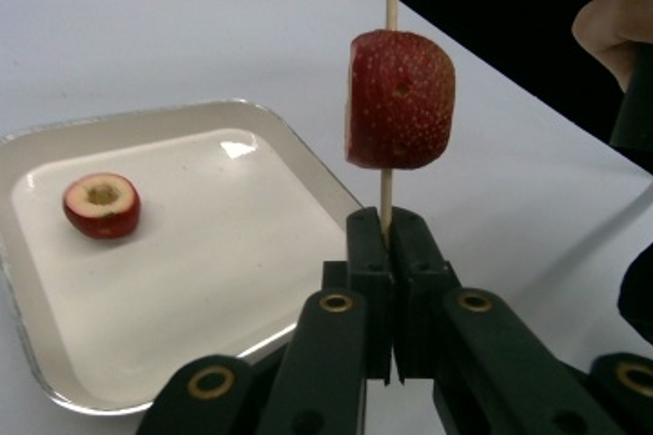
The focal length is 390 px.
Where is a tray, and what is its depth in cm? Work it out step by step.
Position in the image: (173, 294)
Edge pixels: (11, 292), (346, 190)
Size in pixels = sqrt((346 - 11)^2 + (292 - 190)^2) = 350 px
True size: about 15.0 cm
Distance from the camera = focal length * true size / size in pixels = 390 * 15.0 / 350 = 16.7 cm
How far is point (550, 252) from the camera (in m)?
0.261
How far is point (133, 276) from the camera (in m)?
0.168
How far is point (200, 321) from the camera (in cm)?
16.3
